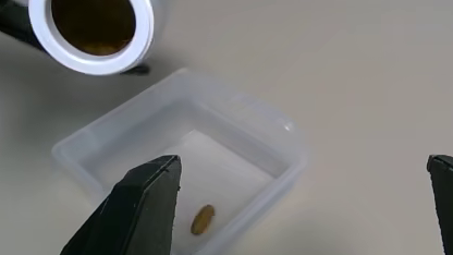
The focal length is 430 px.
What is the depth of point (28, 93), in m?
0.341
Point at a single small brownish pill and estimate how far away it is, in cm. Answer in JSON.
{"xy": [204, 217], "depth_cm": 24.3}
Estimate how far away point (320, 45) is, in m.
0.368
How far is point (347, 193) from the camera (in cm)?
25.4
